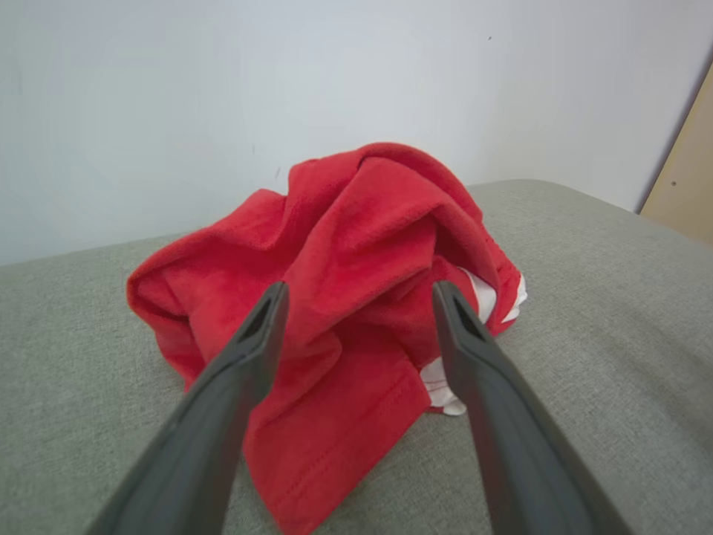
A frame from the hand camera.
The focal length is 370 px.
**I want to know how far the surface at 316,225 is from the camera. Answer in millimeters. Format: JSON**
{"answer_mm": 133}

**which is nearer, the surface at 158,356 or the surface at 269,36
Format: JSON**
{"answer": "surface at 158,356"}

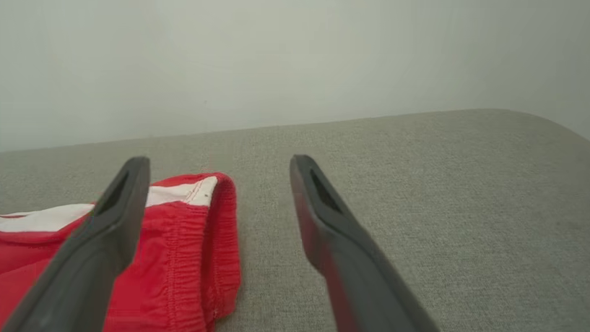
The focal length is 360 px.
**I want to know how far the surface at 568,150 is from the camera. Answer in millimeters. Format: JSON**
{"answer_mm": 385}

**which is nearer, the surface at 116,220 or the surface at 279,253
Format: JSON**
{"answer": "surface at 116,220"}

